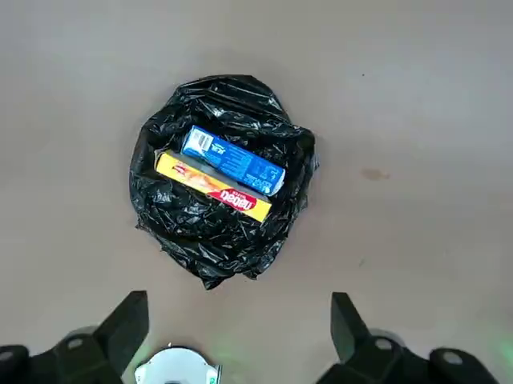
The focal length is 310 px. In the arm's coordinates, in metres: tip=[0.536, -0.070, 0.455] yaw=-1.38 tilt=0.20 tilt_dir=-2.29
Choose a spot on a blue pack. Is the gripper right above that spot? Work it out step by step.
Blue pack: pixel (232, 162)
Going straight down, the gripper lands at: (228, 162)
Gap right in the picture ≈ 0.008 m
Gap up in the picture ≈ -0.001 m
Picture right, in the arm's axes = (cos(yaw), sin(yaw)) = (cos(-1.38), sin(-1.38)) = (0.190, -0.982)
Picture up, in the arm's axes = (-sin(yaw), cos(yaw)) = (0.982, 0.190)
Move = gap right × picture right + gap up × picture up = 0.008 × (0.190, -0.982) + (-0.001) × (0.982, 0.190) = (0.001, -0.008) m
New position = tip + move = (0.536, -0.070) + (0.001, -0.008) = (0.537, -0.078) m
Length of the move = √(0.001² + (-0.008)²) = 0.008 m
Lined up (within 0.02 m)? 0.008 < 0.02, so yes
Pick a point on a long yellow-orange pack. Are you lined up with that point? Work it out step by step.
Long yellow-orange pack: pixel (212, 186)
Going straight down, the gripper lands at: (228, 162)
Gap right in the picture ≈ -0.027 m
Gap up in the picture ≈ -0.034 m
Picture right, in the arm's axes = (cos(yaw), sin(yaw)) = (cos(-1.38), sin(-1.38)) = (0.190, -0.982)
Picture up, in the arm's axes = (-sin(yaw), cos(yaw)) = (0.982, 0.190)
Move = gap right × picture right + gap up × picture up = -0.027 × (0.190, -0.982) + (-0.034) × (0.982, 0.190) = (-0.039, 0.020) m
New position = tip + move = (0.536, -0.070) + (-0.039, 0.020) = (0.497, -0.050) m
Length of the move = √((-0.039)² + 0.020²) = 0.044 m
Lined up (within 0.02 m)? 0.044 ≥ 0.02, so no
